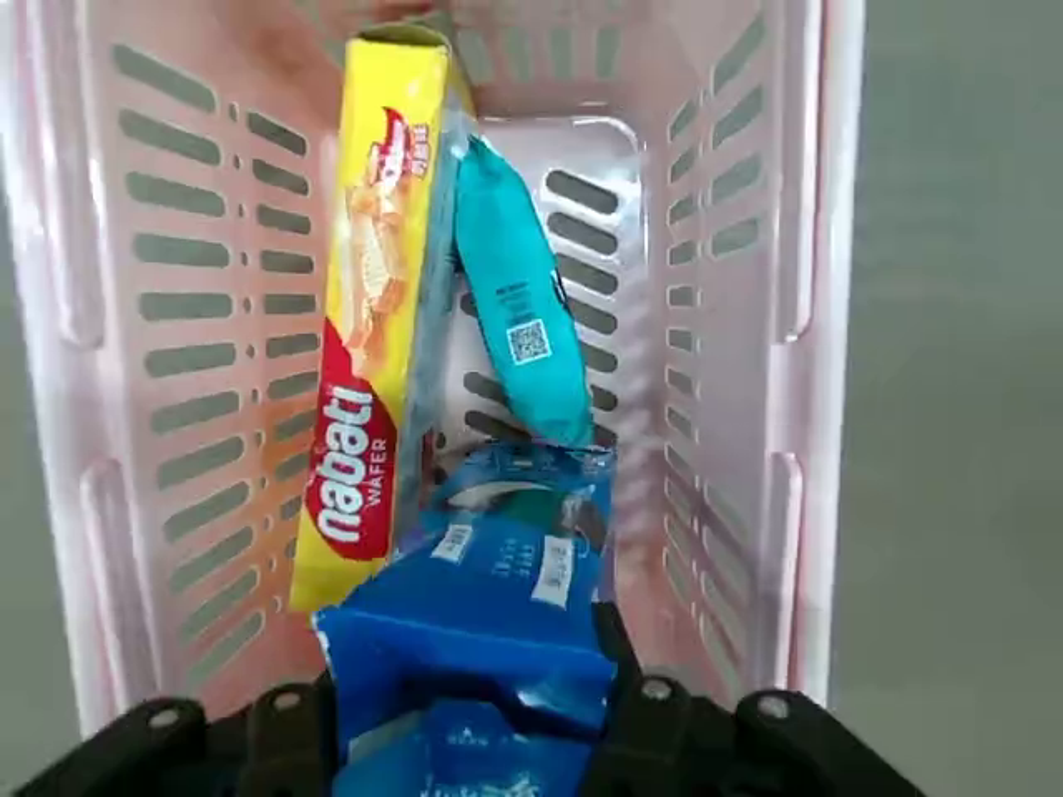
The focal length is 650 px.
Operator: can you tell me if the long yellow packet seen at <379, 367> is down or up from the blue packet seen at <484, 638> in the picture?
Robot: Up
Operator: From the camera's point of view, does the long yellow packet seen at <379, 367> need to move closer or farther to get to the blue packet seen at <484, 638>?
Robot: Closer
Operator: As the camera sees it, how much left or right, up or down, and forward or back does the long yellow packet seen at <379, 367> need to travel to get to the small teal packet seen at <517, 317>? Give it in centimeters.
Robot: Right 4 cm, up 2 cm, forward 4 cm
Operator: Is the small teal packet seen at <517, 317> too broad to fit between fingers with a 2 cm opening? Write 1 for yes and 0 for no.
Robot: 1
